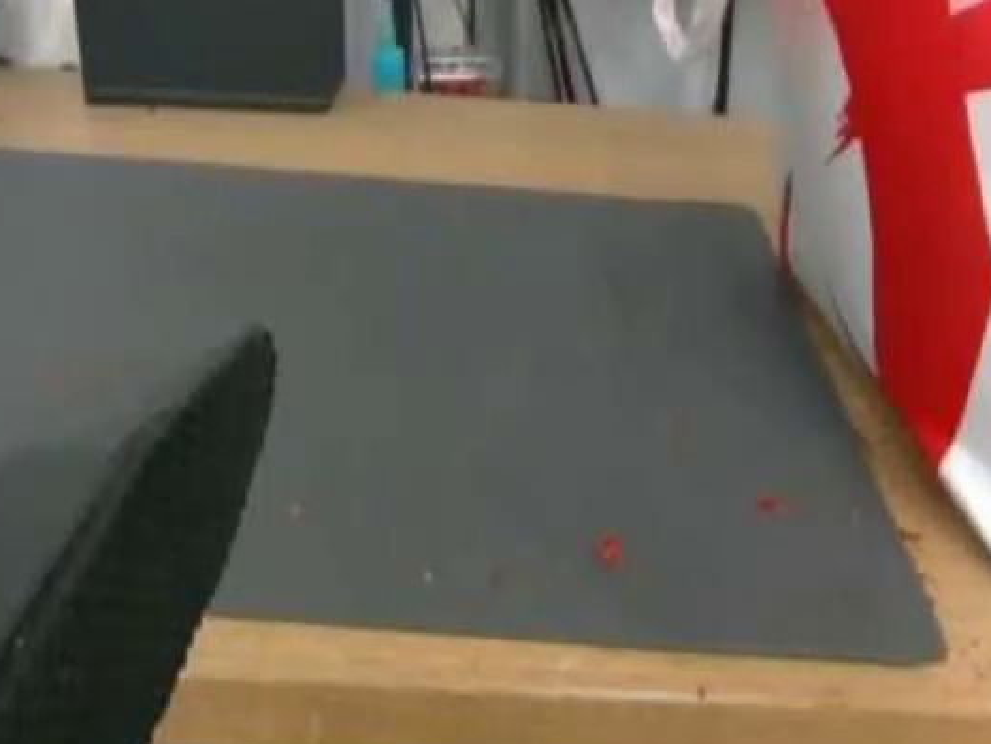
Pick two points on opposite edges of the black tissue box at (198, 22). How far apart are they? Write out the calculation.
True size ~ 21.3 cm
Edge pixels: (75, 18), (343, 28)
Apparent size = sqrt((343 - 75)**2 + (28 - 18)**2) = 268 px
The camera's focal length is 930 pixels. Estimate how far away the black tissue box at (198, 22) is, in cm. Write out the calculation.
Depth = focal length * true size / apparent size = 930 * 21.3 / 268 = 73.9 cm
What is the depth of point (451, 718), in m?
0.273
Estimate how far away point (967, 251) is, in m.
0.318
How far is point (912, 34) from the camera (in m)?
0.319
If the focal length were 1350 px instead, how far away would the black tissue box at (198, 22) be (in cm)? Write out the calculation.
Depth = focal length * true size / apparent size = 1350 * 21.3 / 268 = 107.3 cm
